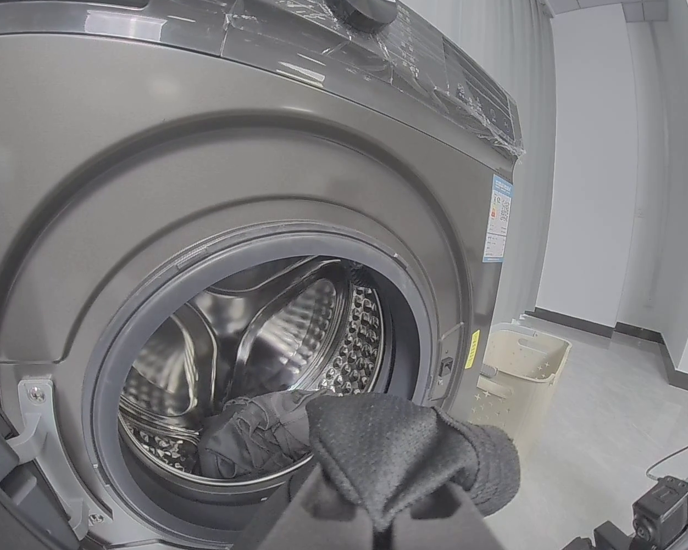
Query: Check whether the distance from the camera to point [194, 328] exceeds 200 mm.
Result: yes
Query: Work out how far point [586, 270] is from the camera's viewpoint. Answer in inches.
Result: 70.9 in
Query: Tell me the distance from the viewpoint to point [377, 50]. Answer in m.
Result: 0.173 m
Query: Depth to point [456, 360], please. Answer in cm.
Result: 35.4 cm
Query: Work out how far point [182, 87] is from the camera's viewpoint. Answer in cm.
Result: 12.5 cm
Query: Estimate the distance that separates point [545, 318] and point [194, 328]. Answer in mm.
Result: 2601 mm
